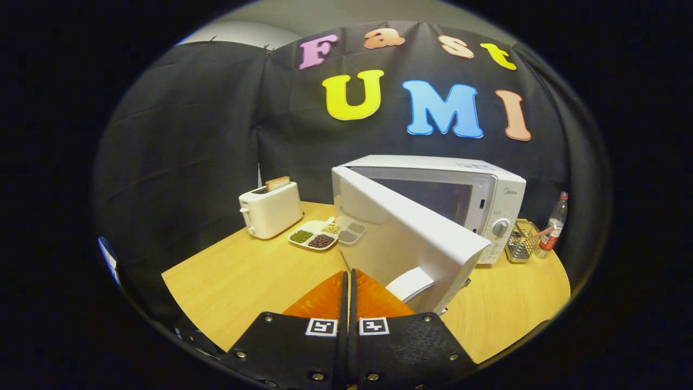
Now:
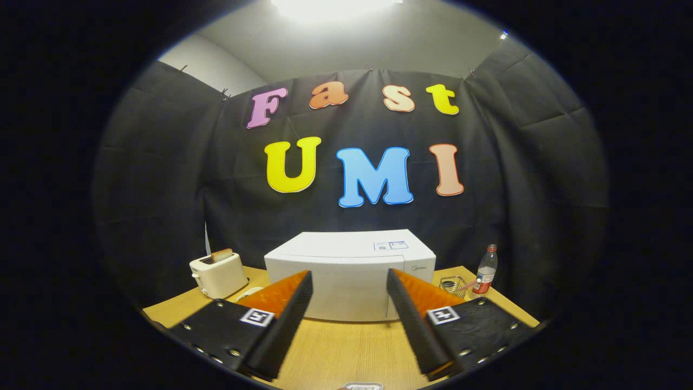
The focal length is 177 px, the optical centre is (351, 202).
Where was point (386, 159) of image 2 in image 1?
[454, 93]
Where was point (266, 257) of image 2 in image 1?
[334, 170]
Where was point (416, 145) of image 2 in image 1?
[482, 87]
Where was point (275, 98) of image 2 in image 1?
[325, 43]
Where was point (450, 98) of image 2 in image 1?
[505, 57]
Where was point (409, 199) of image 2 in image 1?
[479, 135]
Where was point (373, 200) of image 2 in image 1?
[443, 130]
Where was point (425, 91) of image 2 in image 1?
[480, 46]
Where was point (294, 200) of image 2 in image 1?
[357, 129]
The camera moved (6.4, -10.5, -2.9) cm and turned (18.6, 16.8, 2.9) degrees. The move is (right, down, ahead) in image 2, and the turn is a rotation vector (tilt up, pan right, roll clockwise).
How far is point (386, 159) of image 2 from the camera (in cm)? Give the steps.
Same point in image 1: (454, 93)
Lens distortion: too large to triangulate
Depth ≈ 78.2 cm
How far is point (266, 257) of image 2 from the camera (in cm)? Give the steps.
Same point in image 1: (334, 170)
Lens distortion: too large to triangulate
Depth ≈ 35.9 cm
